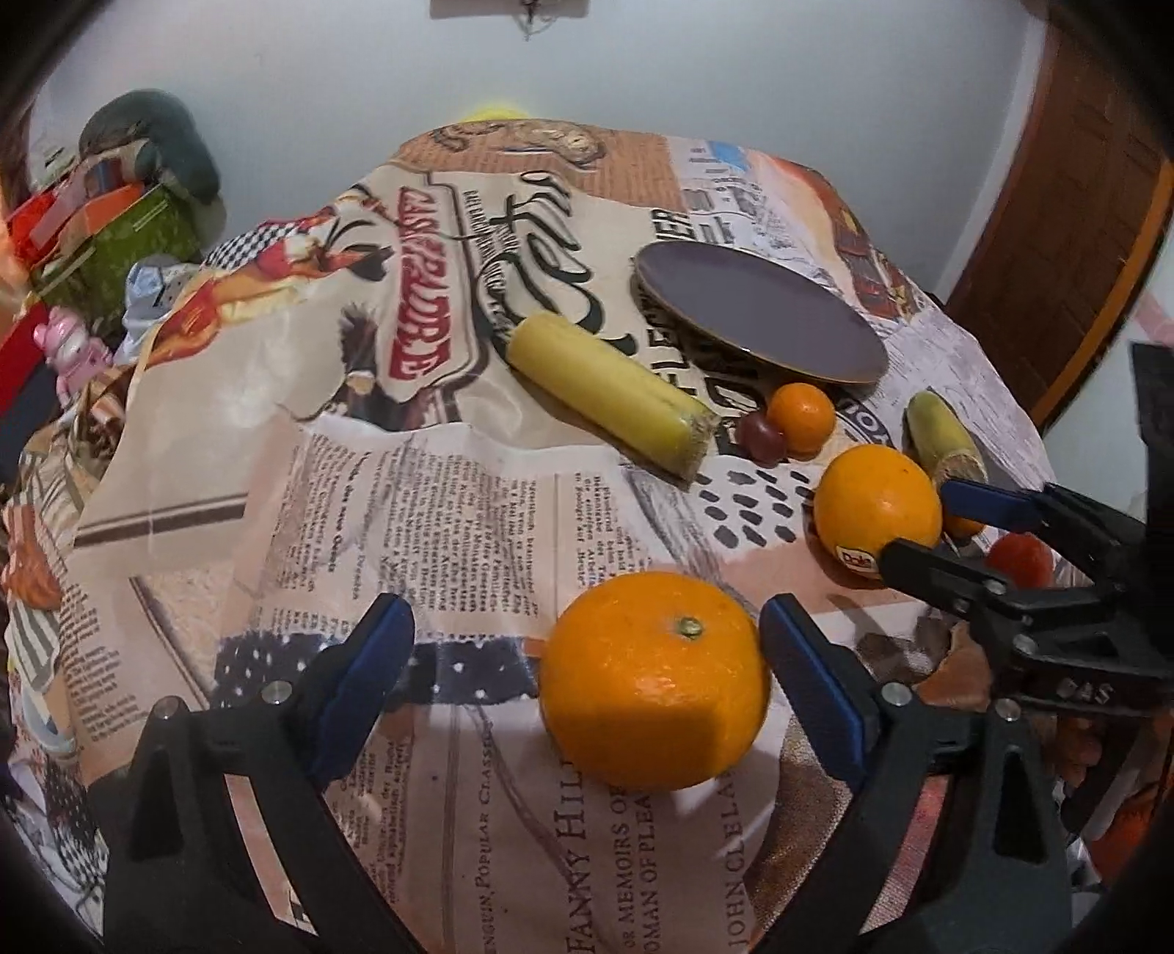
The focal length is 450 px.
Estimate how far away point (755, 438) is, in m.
0.207
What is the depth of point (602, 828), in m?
0.104
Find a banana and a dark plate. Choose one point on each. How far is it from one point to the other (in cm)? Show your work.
Banana: at (666, 425), depth ~ 18.3 cm
Dark plate: at (735, 296), depth ~ 30.8 cm
Offset across the image ~ 13.8 cm
Depth offset = 30.8 - 18.3 = 12.5 cm
Total distance = sqrt(offset across the image**2 + depth offset**2) = sqrt(13.8**2 + 12.5**2) = 18.6 cm
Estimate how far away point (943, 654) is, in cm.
14.4
